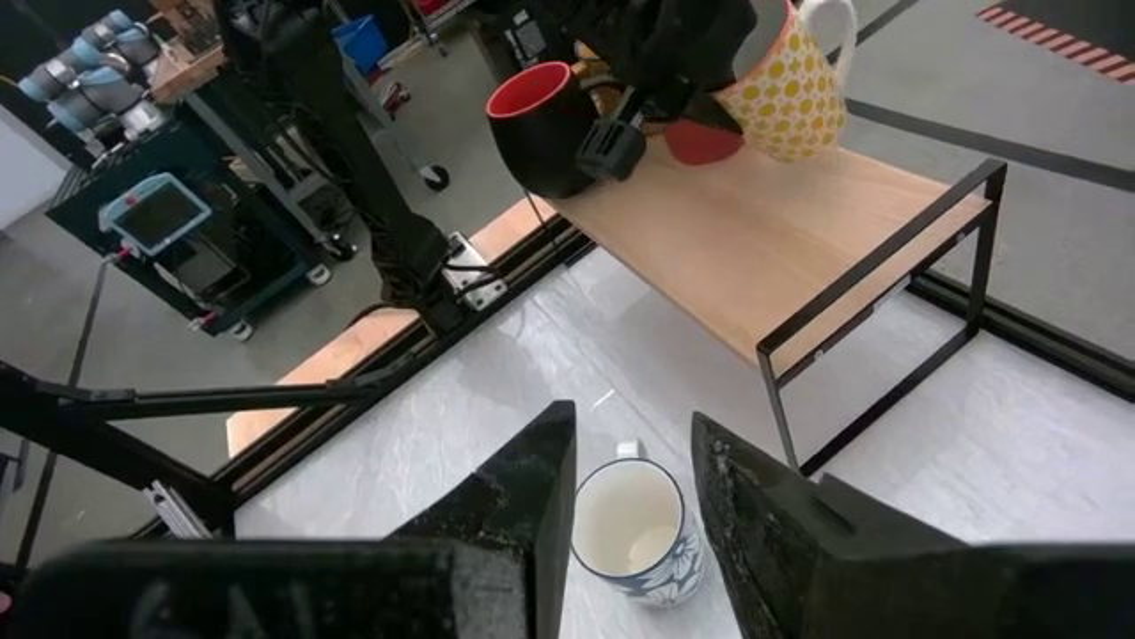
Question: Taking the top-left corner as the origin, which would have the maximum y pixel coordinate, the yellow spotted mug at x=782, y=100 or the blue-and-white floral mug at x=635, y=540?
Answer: The blue-and-white floral mug

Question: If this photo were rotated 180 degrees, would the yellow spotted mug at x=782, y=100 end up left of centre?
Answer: Yes

